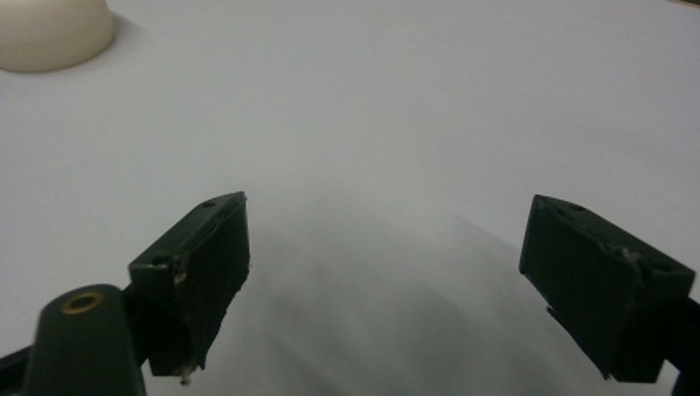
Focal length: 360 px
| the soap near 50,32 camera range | 0.175 metres |
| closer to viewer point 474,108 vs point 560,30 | Point 474,108 |
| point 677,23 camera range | 0.273 metres |
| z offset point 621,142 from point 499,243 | 0.042 metres |
